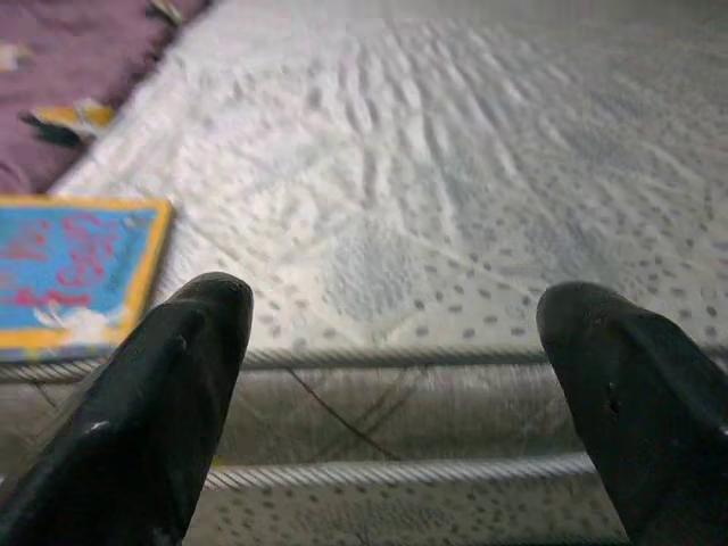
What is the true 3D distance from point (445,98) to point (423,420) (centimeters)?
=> Approx. 41.3 cm
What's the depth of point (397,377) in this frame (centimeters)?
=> Approx. 25.5 cm
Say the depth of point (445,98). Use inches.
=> Approx. 21.5 in
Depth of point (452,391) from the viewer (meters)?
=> Approx. 0.254 m
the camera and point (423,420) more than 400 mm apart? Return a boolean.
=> False
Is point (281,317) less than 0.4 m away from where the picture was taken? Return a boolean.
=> True
